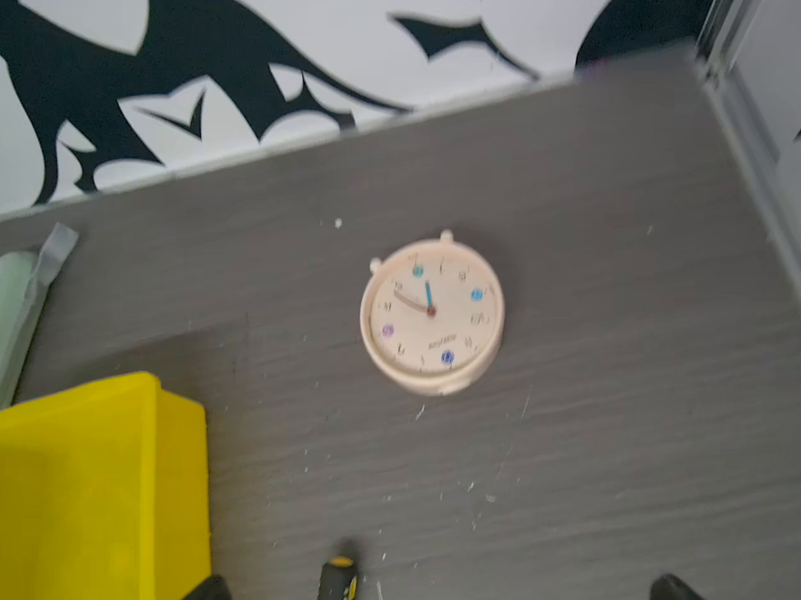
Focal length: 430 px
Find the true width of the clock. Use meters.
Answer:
About 0.12 meters.
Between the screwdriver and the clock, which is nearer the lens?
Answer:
The screwdriver.
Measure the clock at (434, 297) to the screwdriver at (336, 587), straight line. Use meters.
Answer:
About 0.22 meters.
